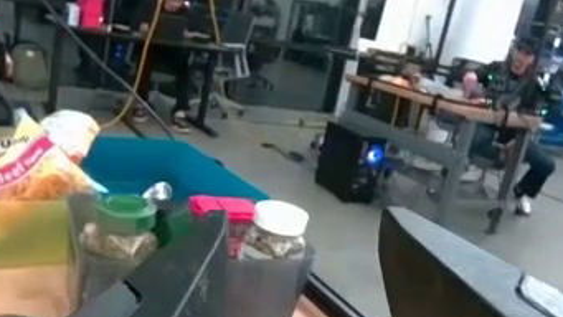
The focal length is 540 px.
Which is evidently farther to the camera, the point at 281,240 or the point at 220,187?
the point at 220,187

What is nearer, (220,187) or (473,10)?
(220,187)

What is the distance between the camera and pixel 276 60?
17.659 feet

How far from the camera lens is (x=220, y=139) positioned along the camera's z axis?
467.0 cm

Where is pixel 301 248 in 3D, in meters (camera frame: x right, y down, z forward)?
(0.016, 0.074, 0.449)

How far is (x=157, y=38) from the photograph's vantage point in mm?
4135

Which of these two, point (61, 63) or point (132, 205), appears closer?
point (132, 205)

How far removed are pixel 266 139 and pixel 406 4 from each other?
1.824m

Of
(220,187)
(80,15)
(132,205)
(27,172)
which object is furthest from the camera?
(80,15)

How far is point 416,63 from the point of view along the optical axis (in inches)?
142.48

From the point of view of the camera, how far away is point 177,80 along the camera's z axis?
4577 mm

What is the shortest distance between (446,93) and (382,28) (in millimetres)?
925

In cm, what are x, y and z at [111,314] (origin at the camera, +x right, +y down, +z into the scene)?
(-2.0, 1.9, 6.4)

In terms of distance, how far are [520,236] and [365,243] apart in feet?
4.170

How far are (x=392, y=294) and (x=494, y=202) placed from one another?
12.328ft

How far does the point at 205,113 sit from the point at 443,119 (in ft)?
6.805

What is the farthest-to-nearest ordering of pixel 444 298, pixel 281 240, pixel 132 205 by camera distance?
pixel 281 240, pixel 132 205, pixel 444 298

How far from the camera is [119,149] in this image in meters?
0.749

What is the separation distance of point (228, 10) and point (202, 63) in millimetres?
569

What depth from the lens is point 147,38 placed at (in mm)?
4083

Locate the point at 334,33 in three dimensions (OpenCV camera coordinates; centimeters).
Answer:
(53.7, -128.1, 548.2)

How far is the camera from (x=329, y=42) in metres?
5.487

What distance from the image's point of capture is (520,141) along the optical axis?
346.5 centimetres
